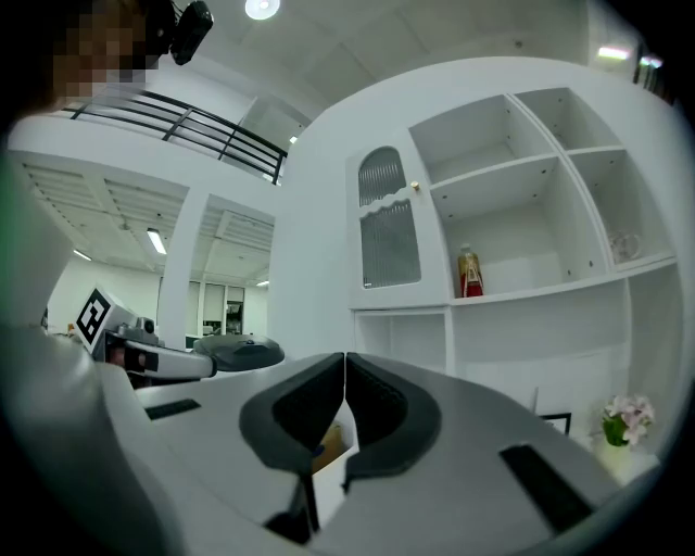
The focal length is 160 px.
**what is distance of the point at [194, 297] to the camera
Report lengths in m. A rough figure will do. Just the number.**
4.43

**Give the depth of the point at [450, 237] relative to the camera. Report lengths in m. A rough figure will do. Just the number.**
0.56

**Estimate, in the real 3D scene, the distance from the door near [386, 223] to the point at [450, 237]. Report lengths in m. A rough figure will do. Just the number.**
0.29

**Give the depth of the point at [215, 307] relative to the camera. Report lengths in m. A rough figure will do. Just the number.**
4.90

